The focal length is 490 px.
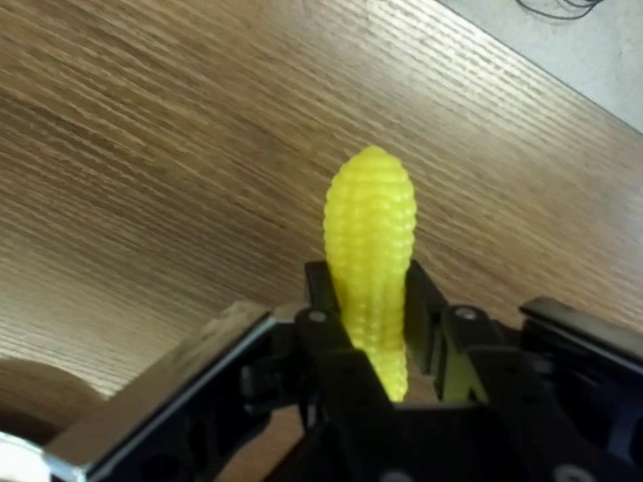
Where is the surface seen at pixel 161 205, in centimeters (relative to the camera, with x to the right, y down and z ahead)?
(-7.5, -1.7, 22.6)

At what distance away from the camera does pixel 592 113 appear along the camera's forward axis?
246mm

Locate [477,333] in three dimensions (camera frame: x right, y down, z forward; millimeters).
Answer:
(38, 23, 122)

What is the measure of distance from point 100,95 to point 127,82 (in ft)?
0.043

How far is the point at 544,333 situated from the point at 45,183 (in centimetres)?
20.7

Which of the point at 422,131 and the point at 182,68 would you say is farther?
the point at 422,131

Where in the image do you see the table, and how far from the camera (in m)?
(125,221), 0.226 m

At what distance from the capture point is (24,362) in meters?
0.241

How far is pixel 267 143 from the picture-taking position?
225 mm

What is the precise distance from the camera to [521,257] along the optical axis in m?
0.266

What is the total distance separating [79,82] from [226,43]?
0.065 m

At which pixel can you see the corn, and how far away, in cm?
[371, 228], 15.3 cm

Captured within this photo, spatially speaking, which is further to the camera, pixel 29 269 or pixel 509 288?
pixel 509 288

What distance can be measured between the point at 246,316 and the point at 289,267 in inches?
4.91

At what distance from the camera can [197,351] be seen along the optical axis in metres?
0.109

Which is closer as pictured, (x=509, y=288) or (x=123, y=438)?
(x=123, y=438)

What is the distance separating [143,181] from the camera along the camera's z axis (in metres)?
0.222

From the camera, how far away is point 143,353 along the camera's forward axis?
250mm

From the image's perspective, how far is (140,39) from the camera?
0.203 m
